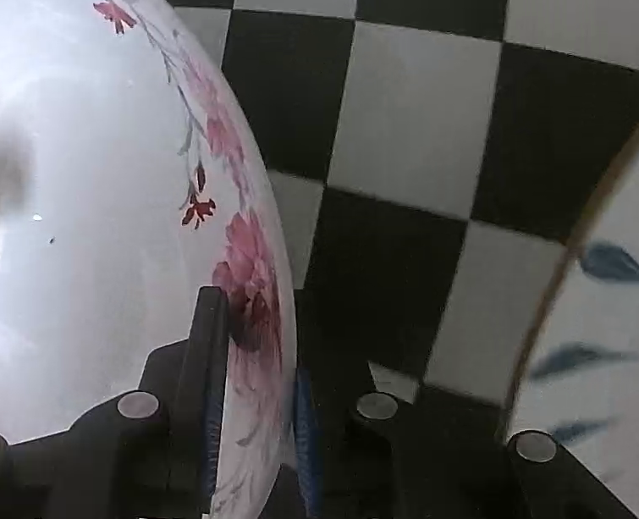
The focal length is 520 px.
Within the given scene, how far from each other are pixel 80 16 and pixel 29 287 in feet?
0.345

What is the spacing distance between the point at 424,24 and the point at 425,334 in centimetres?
7.7

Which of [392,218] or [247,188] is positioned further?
[392,218]

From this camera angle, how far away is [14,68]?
146 millimetres

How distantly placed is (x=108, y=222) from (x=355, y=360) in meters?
0.096

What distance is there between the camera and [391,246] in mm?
133

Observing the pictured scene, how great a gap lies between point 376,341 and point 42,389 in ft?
0.430

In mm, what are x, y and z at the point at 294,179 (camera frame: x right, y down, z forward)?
(-7, -21, 139)

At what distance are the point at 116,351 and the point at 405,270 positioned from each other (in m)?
0.097

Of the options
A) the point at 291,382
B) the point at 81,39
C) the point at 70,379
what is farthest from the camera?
the point at 70,379

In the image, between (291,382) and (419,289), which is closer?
(291,382)

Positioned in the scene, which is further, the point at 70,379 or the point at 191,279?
the point at 70,379

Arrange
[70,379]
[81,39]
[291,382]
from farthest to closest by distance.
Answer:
[70,379], [81,39], [291,382]

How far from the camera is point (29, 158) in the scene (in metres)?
0.162

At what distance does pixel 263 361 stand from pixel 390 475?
45 millimetres

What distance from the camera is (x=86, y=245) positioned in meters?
0.160

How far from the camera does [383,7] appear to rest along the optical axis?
12.0cm

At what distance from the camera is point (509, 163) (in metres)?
0.117

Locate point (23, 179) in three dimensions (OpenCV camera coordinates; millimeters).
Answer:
(-106, -26, 166)

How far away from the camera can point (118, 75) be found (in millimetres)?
133

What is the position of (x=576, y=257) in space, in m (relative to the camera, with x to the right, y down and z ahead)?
(0.061, 0.002, 0.114)

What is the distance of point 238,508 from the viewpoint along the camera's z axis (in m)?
0.107

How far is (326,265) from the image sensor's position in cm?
14.1
